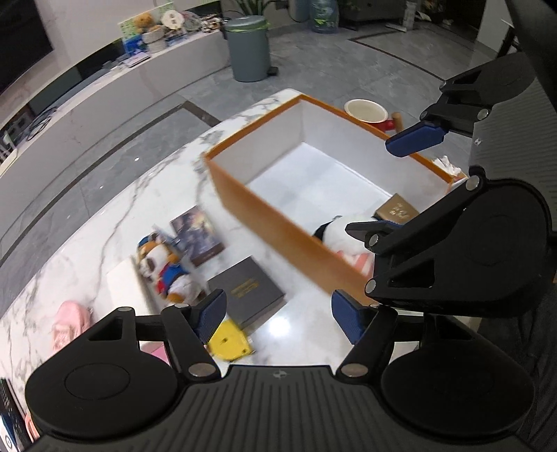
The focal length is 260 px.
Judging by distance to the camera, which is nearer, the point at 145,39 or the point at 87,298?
the point at 87,298

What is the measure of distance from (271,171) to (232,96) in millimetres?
1203

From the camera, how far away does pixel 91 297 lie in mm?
336

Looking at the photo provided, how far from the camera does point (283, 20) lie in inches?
64.68

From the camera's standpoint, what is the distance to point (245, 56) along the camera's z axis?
3.923 ft

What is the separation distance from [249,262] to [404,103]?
4.989 feet

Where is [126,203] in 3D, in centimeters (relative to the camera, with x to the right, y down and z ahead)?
(-28.6, -5.5, 42.3)

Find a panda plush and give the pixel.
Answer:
[330, 231]

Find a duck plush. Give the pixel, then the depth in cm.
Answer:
(163, 267), 30.6 cm

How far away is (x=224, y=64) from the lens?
4.724ft

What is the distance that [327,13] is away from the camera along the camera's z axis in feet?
5.075

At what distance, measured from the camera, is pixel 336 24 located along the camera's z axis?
67.26 inches

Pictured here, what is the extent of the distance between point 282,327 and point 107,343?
0.269 meters

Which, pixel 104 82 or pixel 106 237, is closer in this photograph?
pixel 106 237

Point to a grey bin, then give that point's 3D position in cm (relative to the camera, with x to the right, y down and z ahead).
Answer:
[247, 48], at (-17.4, -100.3, 114.1)

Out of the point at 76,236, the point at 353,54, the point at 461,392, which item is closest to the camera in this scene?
the point at 461,392

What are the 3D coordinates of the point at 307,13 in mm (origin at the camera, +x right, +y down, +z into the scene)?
(249, -1927, 1645)

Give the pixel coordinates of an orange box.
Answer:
[278, 240]

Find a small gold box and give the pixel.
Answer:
[397, 210]

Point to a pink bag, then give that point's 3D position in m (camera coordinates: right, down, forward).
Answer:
(68, 325), at (-0.316, 0.138, 0.273)

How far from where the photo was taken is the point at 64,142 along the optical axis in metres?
1.052

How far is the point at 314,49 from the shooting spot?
67.12 inches

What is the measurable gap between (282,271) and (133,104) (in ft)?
4.967
